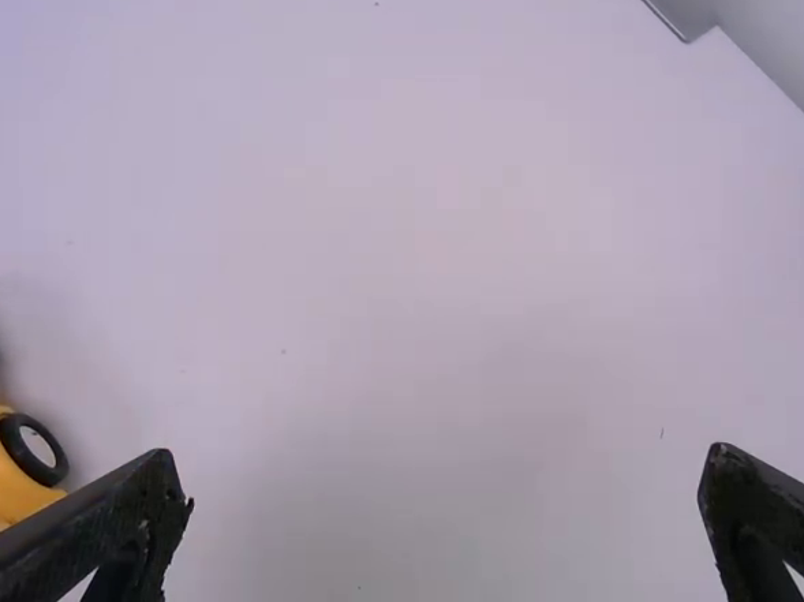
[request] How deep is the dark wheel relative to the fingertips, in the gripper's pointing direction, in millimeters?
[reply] The dark wheel: 57 mm.
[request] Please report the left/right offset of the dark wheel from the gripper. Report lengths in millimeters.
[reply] It's 129 mm to the left.
